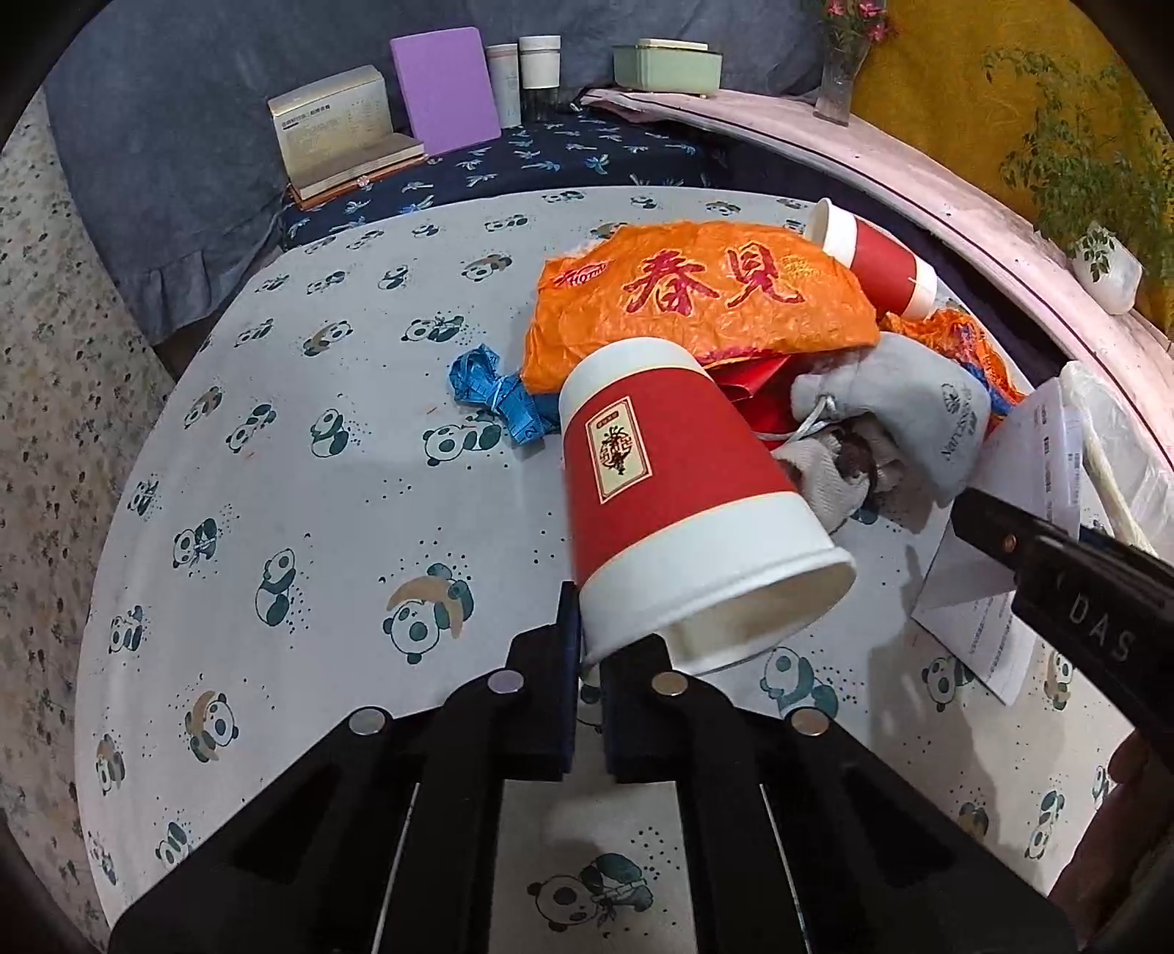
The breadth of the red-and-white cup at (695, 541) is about 5.4 centimeters.
